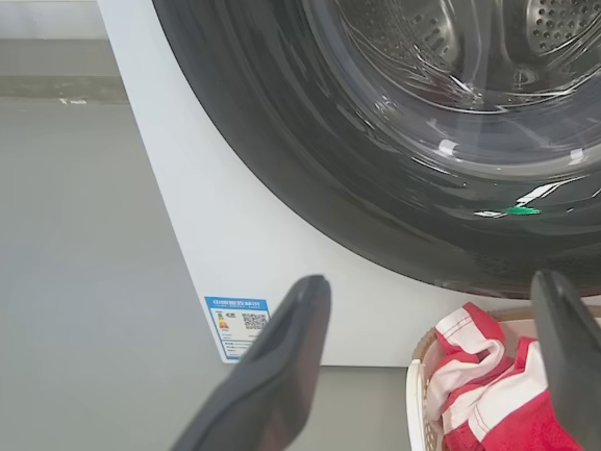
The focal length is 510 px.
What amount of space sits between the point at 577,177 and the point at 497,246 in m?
0.09

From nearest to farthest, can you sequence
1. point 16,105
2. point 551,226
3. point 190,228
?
point 551,226, point 190,228, point 16,105

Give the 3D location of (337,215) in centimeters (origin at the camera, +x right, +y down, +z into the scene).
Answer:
(3.2, -0.9, 43.6)

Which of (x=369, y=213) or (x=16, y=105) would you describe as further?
(x=16, y=105)

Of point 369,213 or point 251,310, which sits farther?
point 251,310

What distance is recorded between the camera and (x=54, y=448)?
0.64 m

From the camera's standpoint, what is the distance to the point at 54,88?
4.103ft

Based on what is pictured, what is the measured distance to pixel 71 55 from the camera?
1301 millimetres

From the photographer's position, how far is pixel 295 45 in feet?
1.26

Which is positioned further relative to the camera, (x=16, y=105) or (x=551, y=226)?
(x=16, y=105)

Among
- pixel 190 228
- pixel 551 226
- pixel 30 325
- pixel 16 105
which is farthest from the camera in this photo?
pixel 16 105

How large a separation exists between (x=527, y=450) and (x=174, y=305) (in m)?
0.53

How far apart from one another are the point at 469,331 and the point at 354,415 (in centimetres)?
19.7

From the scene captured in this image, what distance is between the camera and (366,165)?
16.17 inches

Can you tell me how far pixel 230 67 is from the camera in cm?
38.4

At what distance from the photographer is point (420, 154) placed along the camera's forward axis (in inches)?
16.16

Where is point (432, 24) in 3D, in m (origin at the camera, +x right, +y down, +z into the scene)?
(0.104, -0.163, 0.395)

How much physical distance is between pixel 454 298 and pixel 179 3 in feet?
1.18

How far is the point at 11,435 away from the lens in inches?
26.20

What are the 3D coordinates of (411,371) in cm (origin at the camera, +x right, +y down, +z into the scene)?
(9.6, 12.8, 44.4)

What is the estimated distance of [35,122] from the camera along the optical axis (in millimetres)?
1253

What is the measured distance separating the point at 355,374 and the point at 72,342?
378 mm

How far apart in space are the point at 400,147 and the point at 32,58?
3.847ft
